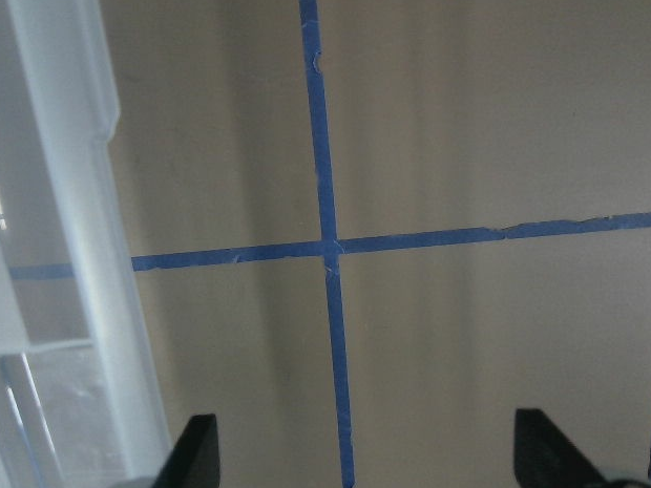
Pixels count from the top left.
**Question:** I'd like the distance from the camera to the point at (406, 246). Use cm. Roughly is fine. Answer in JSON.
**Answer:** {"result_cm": 32}

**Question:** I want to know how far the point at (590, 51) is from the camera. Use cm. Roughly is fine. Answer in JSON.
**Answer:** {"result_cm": 29}

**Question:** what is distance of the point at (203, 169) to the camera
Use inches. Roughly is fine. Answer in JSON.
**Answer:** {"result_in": 12}

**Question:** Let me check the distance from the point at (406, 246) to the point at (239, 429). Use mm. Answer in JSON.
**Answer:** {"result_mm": 182}

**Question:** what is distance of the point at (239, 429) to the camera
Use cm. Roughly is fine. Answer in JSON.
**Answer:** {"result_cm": 36}

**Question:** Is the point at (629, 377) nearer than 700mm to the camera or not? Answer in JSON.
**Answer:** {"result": true}

